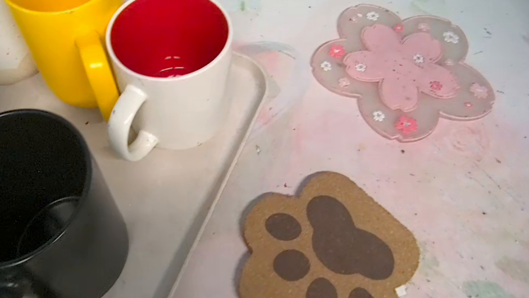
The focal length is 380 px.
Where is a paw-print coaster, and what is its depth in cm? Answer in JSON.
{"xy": [329, 264], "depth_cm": 26.0}
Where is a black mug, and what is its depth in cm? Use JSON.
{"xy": [18, 213], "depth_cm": 25.4}
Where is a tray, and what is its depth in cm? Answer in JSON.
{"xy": [168, 187], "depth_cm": 28.7}
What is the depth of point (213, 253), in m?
0.265
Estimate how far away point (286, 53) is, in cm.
35.6
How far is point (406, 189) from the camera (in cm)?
28.9
